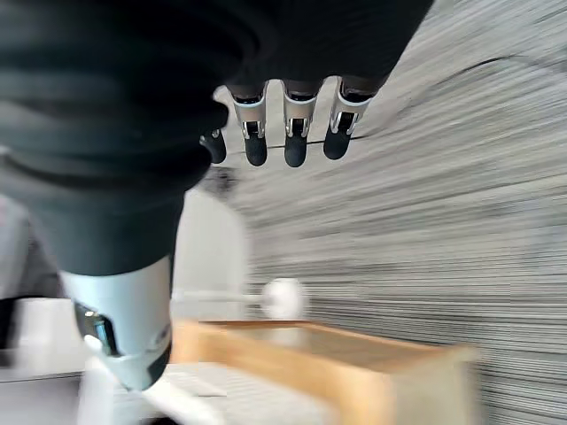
**Question:** whats closer to the camera point (353, 168) or point (485, 144)
**Answer:** Point (485, 144).

**Question:** Could you estimate how far point (142, 119) is from the camera, in cm?
**Answer:** 4.5 cm.

**Question:** Does point (416, 312) appear deeper in the image than point (339, 291)? True or false?
**Answer:** False.

**Question:** What's the distance to point (558, 123) from the camera position, in cm?
**Answer:** 48.2 cm.

**Question:** how far is point (485, 144) from point (558, 123) in real life
I need it in cm.
**Answer:** 11.0 cm.

**Question:** What's the camera's distance to point (407, 95), in cm?
**Answer:** 71.0 cm.

**Question:** Point (416, 312) and point (353, 168): distance, in cm?
**Answer:** 40.6 cm.

